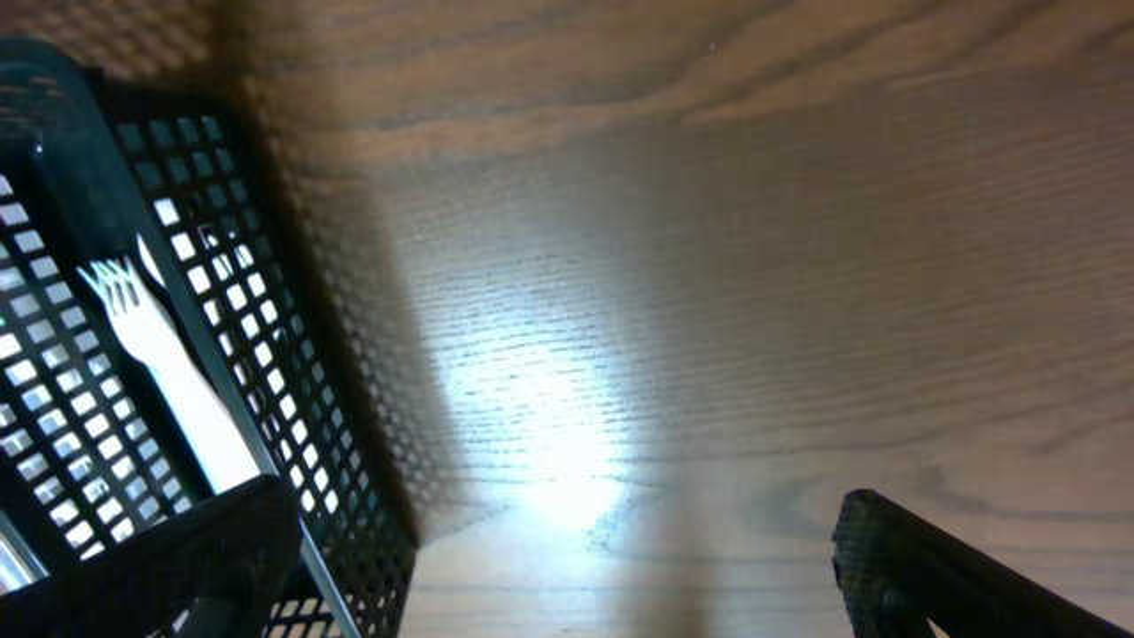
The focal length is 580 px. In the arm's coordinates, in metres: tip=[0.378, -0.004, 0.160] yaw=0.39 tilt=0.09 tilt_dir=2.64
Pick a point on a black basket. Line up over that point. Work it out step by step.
Black basket: pixel (128, 165)
Spot straight below the gripper: (586, 259)
Error right in the image ≈ -0.136 m
Error up in the image ≈ 0.048 m
Image right, in the arm's axes = (cos(yaw), sin(yaw)) = (cos(0.39), sin(0.39)) = (0.925, 0.380)
Image up, in the arm's axes = (-sin(yaw), cos(yaw)) = (-0.380, 0.925)
Move = error right · image right + error up · image up = -0.136 · (0.925, 0.380) + 0.048 · (-0.380, 0.925) = (-0.144, -0.007) m
Target = tip + move = (0.378, -0.004) + (-0.144, -0.007) = (0.234, -0.011) m
Length of the move = √((-0.144)² + (-0.007)²) = 0.144 m
Lined up to begin with (within 0.02 m)? 0.144 ≥ 0.02, so no
